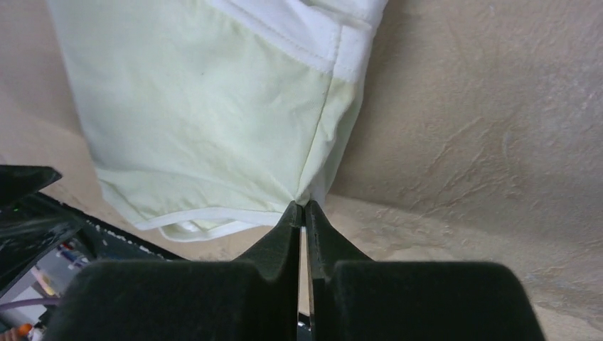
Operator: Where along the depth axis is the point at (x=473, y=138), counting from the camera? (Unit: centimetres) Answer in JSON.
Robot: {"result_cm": 10.9}
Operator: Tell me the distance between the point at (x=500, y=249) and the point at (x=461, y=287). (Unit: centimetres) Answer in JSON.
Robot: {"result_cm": 12.3}
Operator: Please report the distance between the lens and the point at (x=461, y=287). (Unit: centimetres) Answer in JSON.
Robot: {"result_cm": 3.2}
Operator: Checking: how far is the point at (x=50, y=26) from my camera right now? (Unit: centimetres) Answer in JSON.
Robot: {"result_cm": 17.4}
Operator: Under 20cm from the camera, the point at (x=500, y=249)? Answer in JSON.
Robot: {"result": true}
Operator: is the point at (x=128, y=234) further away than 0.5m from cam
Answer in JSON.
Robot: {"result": false}
